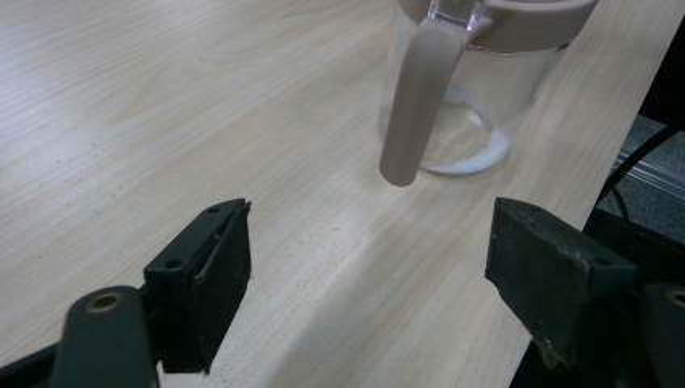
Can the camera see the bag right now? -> no
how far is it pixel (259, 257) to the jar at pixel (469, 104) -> 11.8 centimetres
